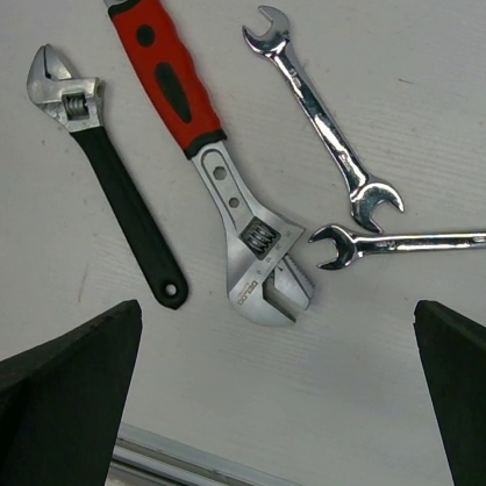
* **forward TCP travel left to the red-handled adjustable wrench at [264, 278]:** 88 millimeters
